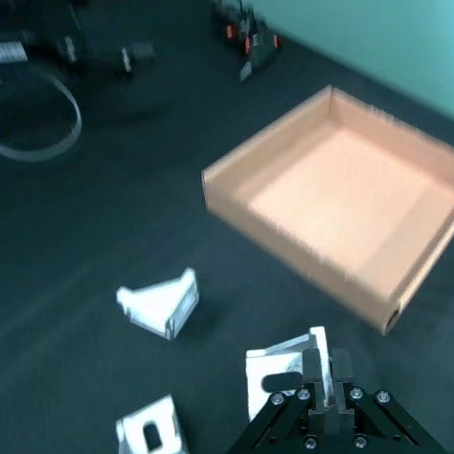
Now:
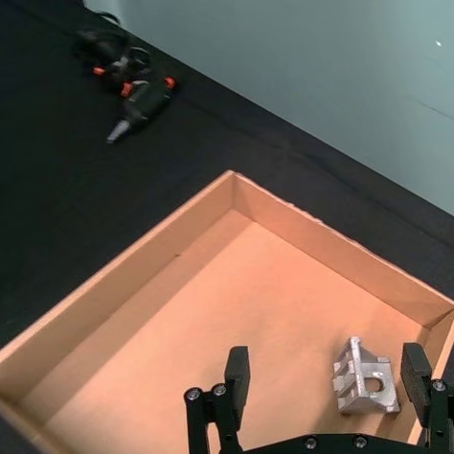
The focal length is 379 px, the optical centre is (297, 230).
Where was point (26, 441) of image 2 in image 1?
[222, 226]
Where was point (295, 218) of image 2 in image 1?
[374, 124]
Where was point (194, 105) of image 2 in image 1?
[293, 59]
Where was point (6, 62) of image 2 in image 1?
[162, 31]
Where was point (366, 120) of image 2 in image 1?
[419, 85]
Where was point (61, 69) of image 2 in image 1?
[198, 35]
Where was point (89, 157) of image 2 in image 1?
[227, 89]
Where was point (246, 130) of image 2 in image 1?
[331, 76]
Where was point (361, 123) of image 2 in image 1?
[415, 88]
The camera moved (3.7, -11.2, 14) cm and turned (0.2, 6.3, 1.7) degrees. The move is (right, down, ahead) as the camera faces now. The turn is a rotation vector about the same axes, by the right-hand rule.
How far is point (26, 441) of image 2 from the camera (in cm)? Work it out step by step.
Match in image 1: (222, 226)
Lens distortion: small
With the camera's turn undone = (222, 226) rotated by (-0.2, -6.3, -1.7) degrees = (177, 230)
Parallax in y = 230 − 441 = -211 px
Pixels from centre = 230 − 230 = 0 px
Depth = (focal length × move down − pixels from centre × move ahead) ÷ parallax = (379 × (-11.2) − 0 × 14) ÷ (-211) = (-4244.8 − 0) ÷ (-211) = -4244.8 ÷ (-211) = 20.1 cm
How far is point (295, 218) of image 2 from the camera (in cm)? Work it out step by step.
Match in image 1: (374, 124)
Lens distortion: small
With the camera's turn undone = (374, 124) rotated by (-0.2, -6.3, -1.7) degrees = (328, 125)
Parallax in y = 125 − 218 = -93 px
Pixels from centre = 125 − 230 = -105 px
Depth = (focal length × move down − pixels from centre × move ahead) ÷ parallax = (379 × (-11.2) − (-105) × 14) ÷ (-93) = (-4244.8 − (-1470)) ÷ (-93) = -2774.8 ÷ (-93) = 29.8 cm
